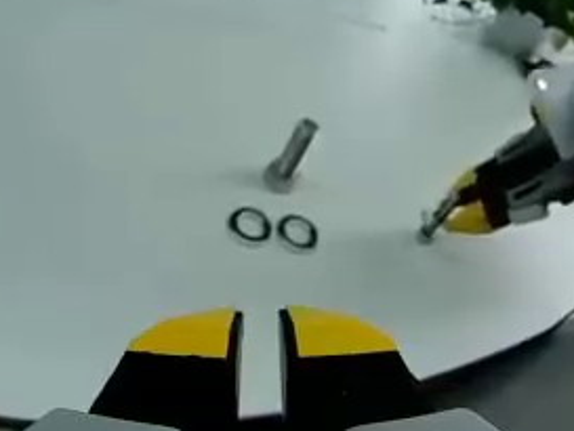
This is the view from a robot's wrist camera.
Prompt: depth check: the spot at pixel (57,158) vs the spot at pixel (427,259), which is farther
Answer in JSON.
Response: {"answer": "spot at pixel (427,259)"}

